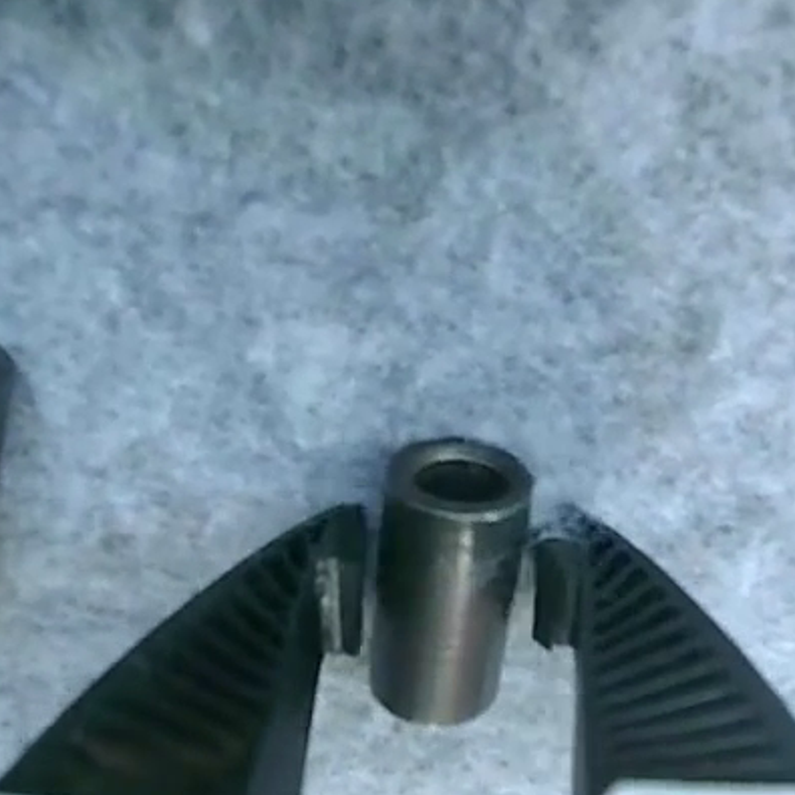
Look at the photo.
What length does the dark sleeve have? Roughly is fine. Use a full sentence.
The true length of the dark sleeve, not its pixel size, is 0.03 m.
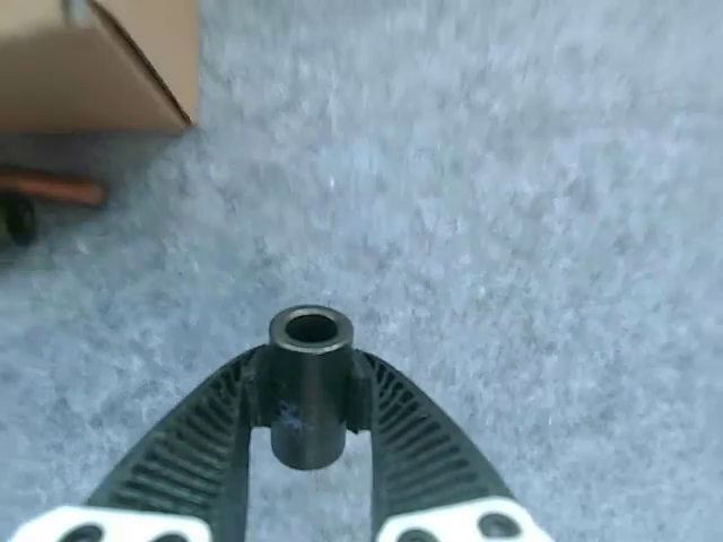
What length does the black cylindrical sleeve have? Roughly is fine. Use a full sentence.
The true length of the black cylindrical sleeve, not its pixel size, is 0.04 m.
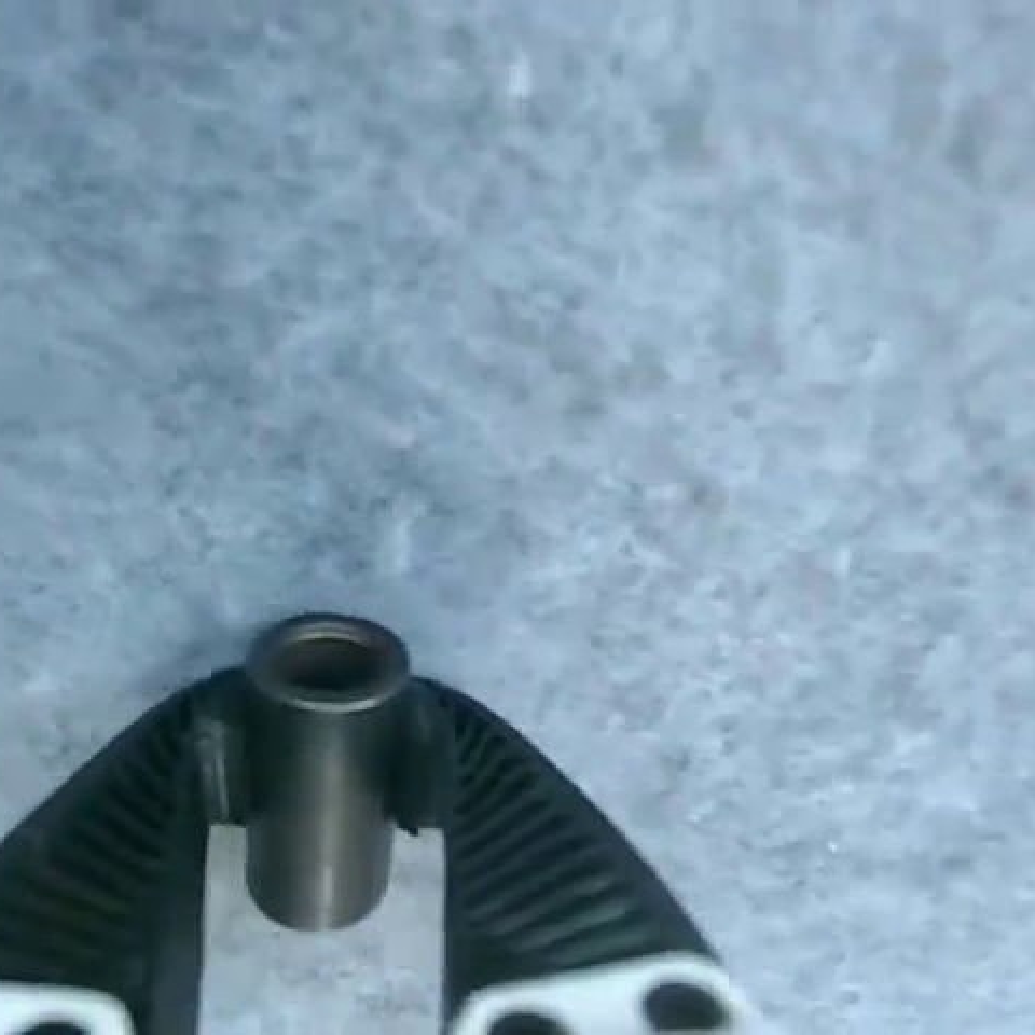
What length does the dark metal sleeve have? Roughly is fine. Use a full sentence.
The true length of the dark metal sleeve, not its pixel size, is 0.04 m.
